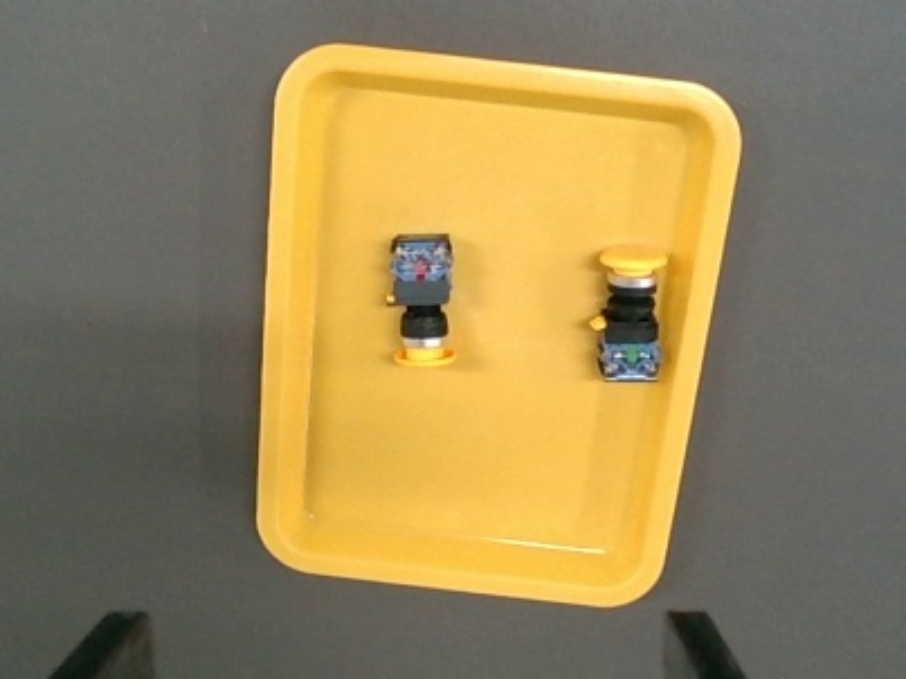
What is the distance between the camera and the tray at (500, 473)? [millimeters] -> 577
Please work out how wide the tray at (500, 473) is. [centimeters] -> 26.2
